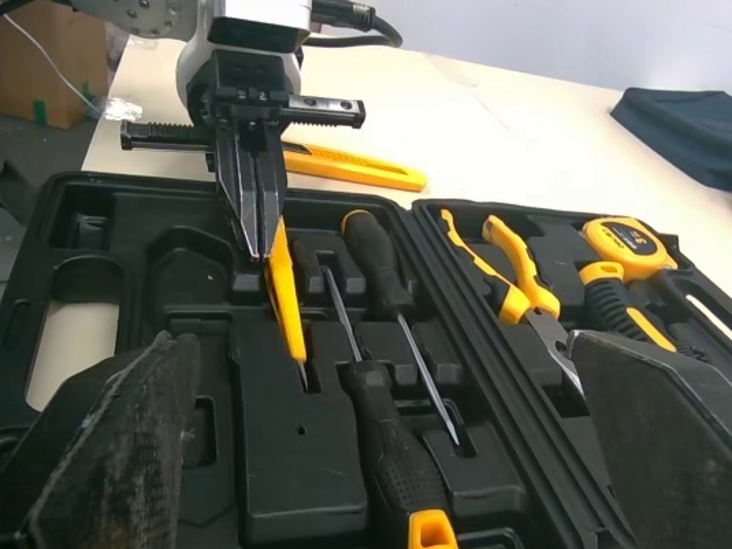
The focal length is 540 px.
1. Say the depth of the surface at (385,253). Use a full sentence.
From the look of it, the surface at (385,253) is 11.2 inches from the camera.
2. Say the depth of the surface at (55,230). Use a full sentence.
From the look of it, the surface at (55,230) is 9.6 inches from the camera.
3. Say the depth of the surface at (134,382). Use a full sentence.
From the look of it, the surface at (134,382) is 2.8 inches from the camera.
